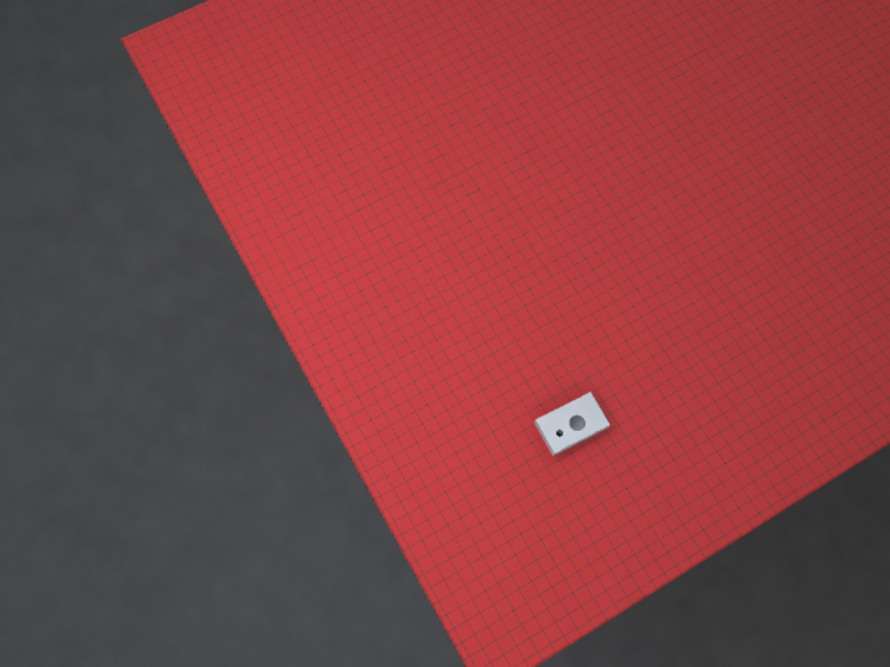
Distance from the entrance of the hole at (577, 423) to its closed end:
0.012 m
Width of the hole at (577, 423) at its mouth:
0.016 m
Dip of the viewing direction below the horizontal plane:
70 degrees
